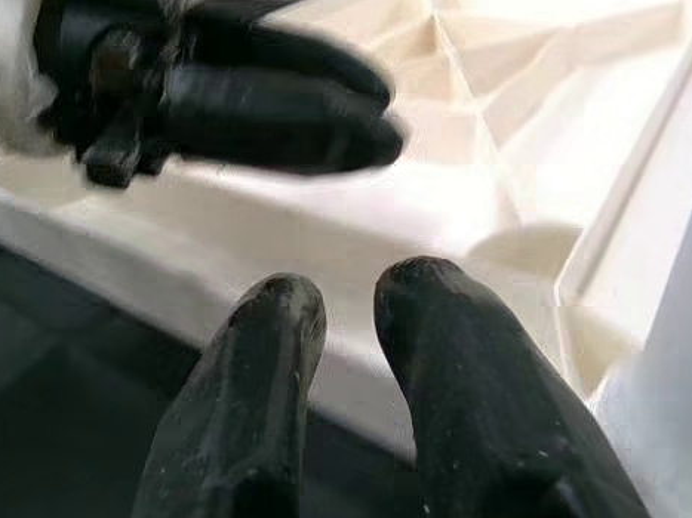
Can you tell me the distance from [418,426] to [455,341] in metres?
0.014

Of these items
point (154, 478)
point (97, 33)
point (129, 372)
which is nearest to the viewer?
point (154, 478)

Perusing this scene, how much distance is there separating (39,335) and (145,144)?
0.160 metres

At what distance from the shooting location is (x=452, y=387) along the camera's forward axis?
7.0 centimetres

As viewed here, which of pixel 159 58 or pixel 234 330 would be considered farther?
pixel 159 58

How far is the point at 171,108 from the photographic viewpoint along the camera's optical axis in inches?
5.81

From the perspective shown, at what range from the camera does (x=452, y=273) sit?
0.298 ft

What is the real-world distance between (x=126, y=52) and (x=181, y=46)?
2.4 cm

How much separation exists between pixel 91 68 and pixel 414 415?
0.392 ft

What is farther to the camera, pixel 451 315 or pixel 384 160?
pixel 384 160

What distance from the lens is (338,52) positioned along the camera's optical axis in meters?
0.171

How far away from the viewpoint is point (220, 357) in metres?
0.072

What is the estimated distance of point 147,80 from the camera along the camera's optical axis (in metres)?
0.147

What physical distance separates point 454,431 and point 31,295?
0.280 meters

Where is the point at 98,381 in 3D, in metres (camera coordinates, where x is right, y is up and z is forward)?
(-0.103, -0.051, 0.241)

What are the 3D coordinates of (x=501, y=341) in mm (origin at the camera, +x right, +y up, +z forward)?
(18, -9, 71)

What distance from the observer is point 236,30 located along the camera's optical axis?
161 millimetres

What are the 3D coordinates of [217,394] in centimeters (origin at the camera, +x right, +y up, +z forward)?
(-1.4, -1.5, 6.5)

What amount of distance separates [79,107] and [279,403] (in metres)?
0.123

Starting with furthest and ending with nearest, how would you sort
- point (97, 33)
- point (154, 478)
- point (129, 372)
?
1. point (129, 372)
2. point (97, 33)
3. point (154, 478)

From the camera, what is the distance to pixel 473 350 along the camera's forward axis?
0.232 ft

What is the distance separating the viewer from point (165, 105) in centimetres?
14.8
